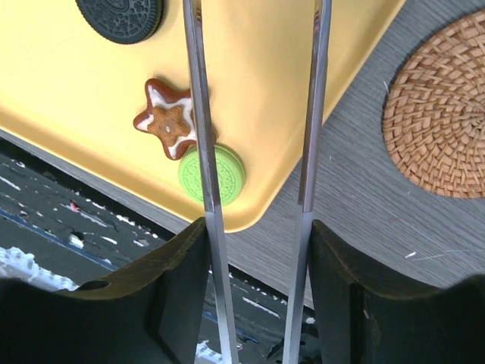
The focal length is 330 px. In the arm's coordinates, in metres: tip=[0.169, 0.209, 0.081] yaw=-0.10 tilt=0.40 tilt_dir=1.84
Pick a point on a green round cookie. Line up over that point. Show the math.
Green round cookie: pixel (231, 174)
Where the gripper would land: (275, 162)
Error right in the picture ≈ -0.027 m
Error up in the picture ≈ -0.008 m
Picture right, in the arm's axes = (cos(yaw), sin(yaw)) = (cos(-0.10), sin(-0.10)) = (0.995, -0.100)
Picture up, in the arm's axes = (-sin(yaw), cos(yaw)) = (0.100, 0.995)
Move = error right × picture right + error up × picture up = -0.027 × (0.995, -0.100) + (-0.008) × (0.100, 0.995) = (-0.028, -0.005) m
Goal = tip + move = (0.169, 0.209) + (-0.028, -0.005) = (0.141, 0.204) m
Distance to move = √((-0.028)² + (-0.005)²) = 0.028 m
Lined up before moving (within 0.02 m)? 0.028 ≥ 0.02, so no
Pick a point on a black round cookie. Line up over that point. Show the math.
Black round cookie: pixel (124, 19)
Where the gripper would land: (275, 162)
Error right in the picture ≈ -0.079 m
Error up in the picture ≈ 0.083 m
Picture right, in the arm's axes = (cos(yaw), sin(yaw)) = (cos(-0.10), sin(-0.10)) = (0.995, -0.100)
Picture up, in the arm's axes = (-sin(yaw), cos(yaw)) = (0.100, 0.995)
Move = error right × picture right + error up × picture up = -0.079 × (0.995, -0.100) + 0.083 × (0.100, 0.995) = (-0.070, 0.090) m
Goal = tip + move = (0.169, 0.209) + (-0.070, 0.090) = (0.099, 0.299) m
Distance to move = √((-0.070)² + 0.090²) = 0.114 m
Lined up before moving (within 0.02 m)? 0.114 ≥ 0.02, so no
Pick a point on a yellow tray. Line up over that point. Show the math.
Yellow tray: pixel (48, 81)
Where the gripper would land: (275, 162)
Error right in the picture ≈ -0.144 m
Error up in the picture ≈ 0.047 m
Picture right, in the arm's axes = (cos(yaw), sin(yaw)) = (cos(-0.10), sin(-0.10)) = (0.995, -0.100)
Picture up, in the arm's axes = (-sin(yaw), cos(yaw)) = (0.100, 0.995)
Move = error right × picture right + error up × picture up = -0.144 × (0.995, -0.100) + 0.047 × (0.100, 0.995) = (-0.139, 0.061) m
Goal = tip + move = (0.169, 0.209) + (-0.139, 0.061) = (0.030, 0.270) m
Distance to move = √((-0.139)² + 0.061²) = 0.152 m
Lined up before moving (within 0.02 m)? 0.152 ≥ 0.02, so no
